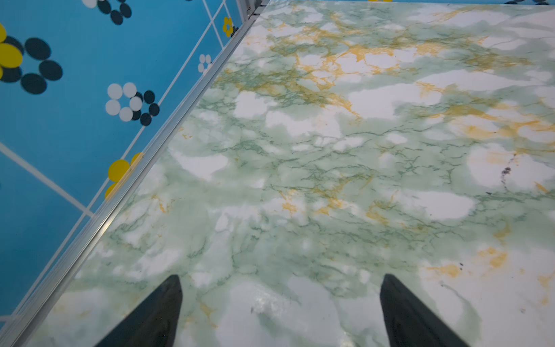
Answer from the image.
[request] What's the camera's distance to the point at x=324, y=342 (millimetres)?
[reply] 156
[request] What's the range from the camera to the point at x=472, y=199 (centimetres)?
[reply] 18.1
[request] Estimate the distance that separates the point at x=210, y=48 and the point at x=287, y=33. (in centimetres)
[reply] 12.6
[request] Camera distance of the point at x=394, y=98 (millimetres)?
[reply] 241
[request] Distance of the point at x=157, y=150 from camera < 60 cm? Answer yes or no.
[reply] yes
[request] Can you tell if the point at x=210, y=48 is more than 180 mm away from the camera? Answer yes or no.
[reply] yes
